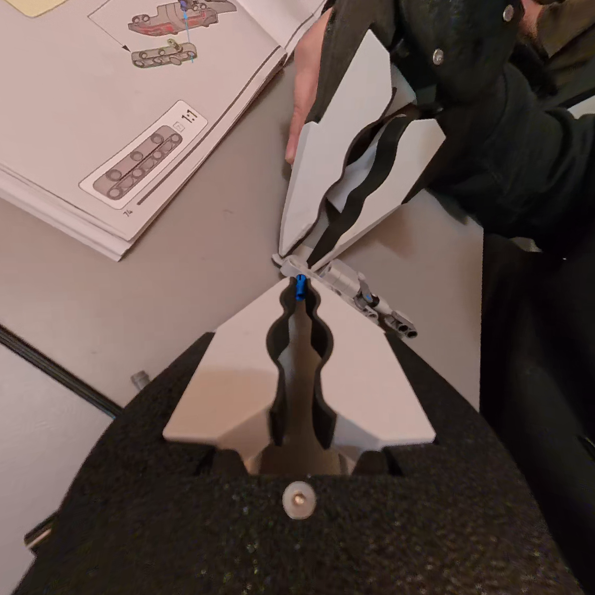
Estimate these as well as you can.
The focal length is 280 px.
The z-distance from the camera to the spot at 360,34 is 4.7 inches.
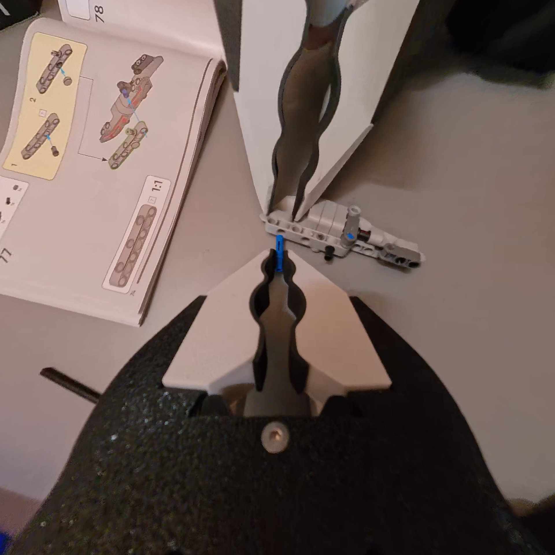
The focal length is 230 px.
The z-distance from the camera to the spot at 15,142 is 6.2 inches.
